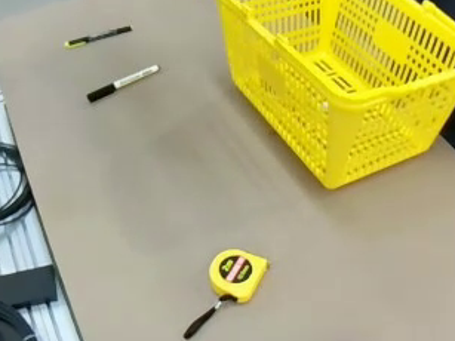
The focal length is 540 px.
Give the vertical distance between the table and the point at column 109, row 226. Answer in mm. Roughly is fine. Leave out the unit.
0
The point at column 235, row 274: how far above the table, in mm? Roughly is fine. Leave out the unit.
20
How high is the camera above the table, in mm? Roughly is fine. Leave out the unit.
536
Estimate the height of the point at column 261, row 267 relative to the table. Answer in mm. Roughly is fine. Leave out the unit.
19
